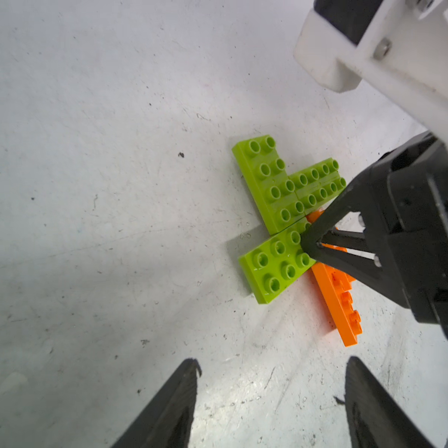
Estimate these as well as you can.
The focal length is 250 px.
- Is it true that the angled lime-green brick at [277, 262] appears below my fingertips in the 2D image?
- no
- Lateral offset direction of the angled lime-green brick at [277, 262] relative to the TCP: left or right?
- right
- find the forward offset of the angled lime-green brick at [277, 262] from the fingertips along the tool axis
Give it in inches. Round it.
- 3 inches
